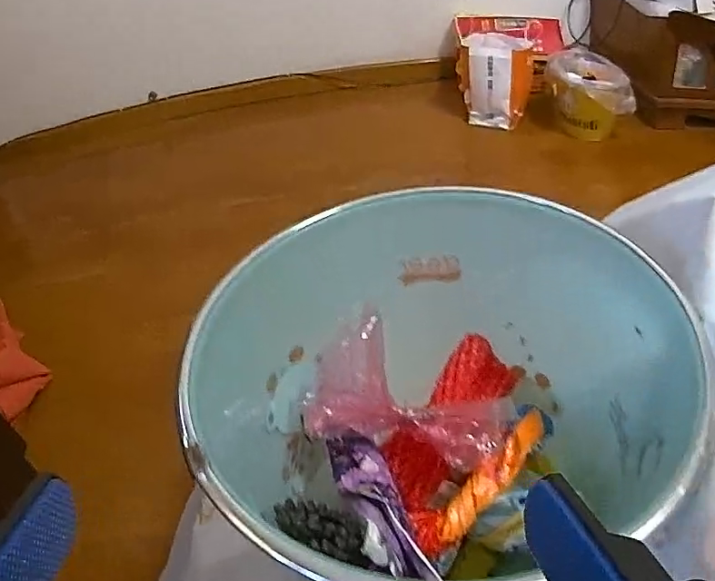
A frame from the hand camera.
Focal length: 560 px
Operator: Is the surface at (330,198) at less than 3 m from the camera?
Robot: Yes
Operator: Give the range difference of the surface at (365,26) relative to the surface at (1,425). (in m)
Robot: That's about 1.12 m.
Operator: Guess how far the surface at (517,391) is from the lens. (in m)
Robot: The depth is 0.35 m.
Operator: Compare the depth of the surface at (308,75) and the surface at (226,504). Which is farther?
Robot: I think the surface at (308,75).
Operator: How far off is the surface at (355,40) from the surface at (330,198) in m?
Robot: 0.76 m
Operator: Guess how far the surface at (355,40) is from the lens. (in m)
Robot: Around 1.82 m.
